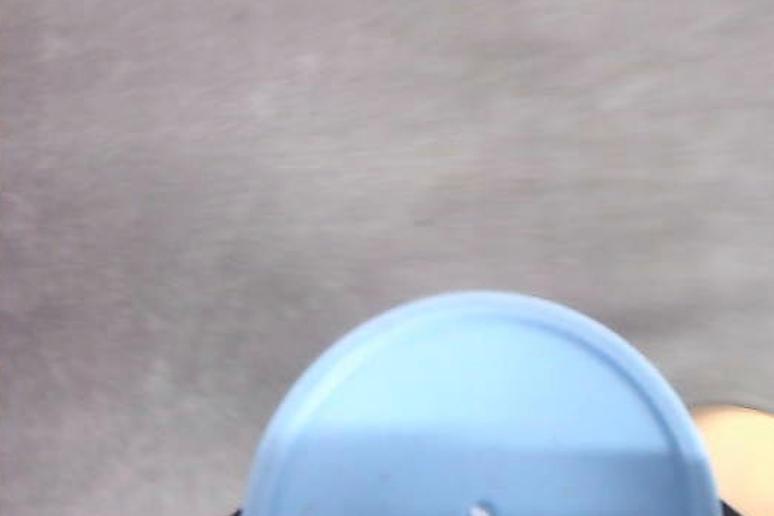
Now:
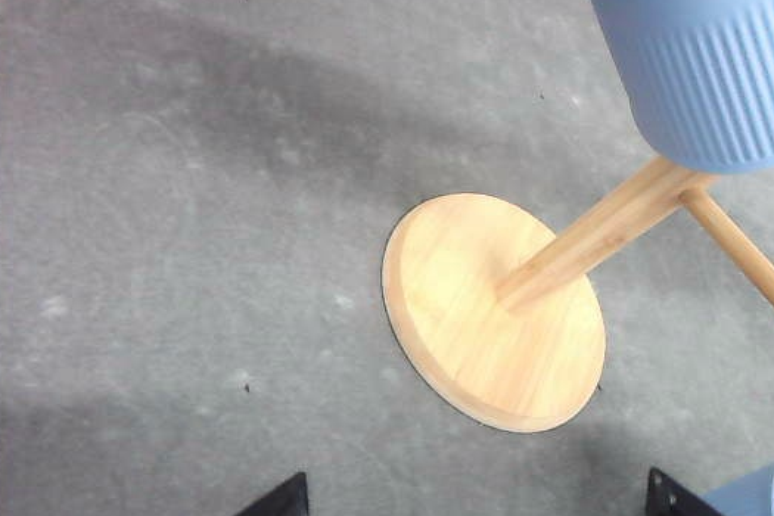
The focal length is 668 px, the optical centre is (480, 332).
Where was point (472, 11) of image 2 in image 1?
[691, 87]
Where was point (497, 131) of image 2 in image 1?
[732, 286]
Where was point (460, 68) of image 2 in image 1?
[681, 200]
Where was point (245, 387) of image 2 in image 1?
out of view
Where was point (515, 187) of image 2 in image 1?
[758, 369]
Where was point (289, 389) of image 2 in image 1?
out of view
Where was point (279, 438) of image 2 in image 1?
out of view
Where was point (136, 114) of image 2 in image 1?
hidden
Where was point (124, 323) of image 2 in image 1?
out of view
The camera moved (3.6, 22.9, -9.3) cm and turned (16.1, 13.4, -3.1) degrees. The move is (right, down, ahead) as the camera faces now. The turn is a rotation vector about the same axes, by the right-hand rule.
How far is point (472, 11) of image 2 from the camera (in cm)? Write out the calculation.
Same point in image 1: (691, 87)
Lens distortion: small
Without the rotation = (691, 87) rotated by (-16.1, -13.4, 3.1) degrees = (527, 298)
Parallax in y = 298 - 11 = 287 px
Pixels from centre = 298 - 332 = -34 px
Depth = (focal length * move down - pixels from centre * move ahead) / parallax = (668 * 22.9 - (-34) * (-9.3)) / 287 = (15297.2 - 316.2) / 287 = 14981 / 287 = 52.2 cm
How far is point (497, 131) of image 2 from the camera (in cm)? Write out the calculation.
Same point in image 1: (732, 286)
Lens distortion: small
Without the rotation = (732, 286) rotated by (-16.1, -13.4, 3.1) degrees = (565, 483)
Parallax in y = 483 - 131 = 352 px
Pixels from centre = 483 - 332 = 151 px
Depth = (focal length * move down - pixels from centre * move ahead) / parallax = (668 * 22.9 - 151 * (-9.3)) / 352 = (15297.2 - (-1404.3)) / 352 = 16701.5 / 352 = 47.4 cm
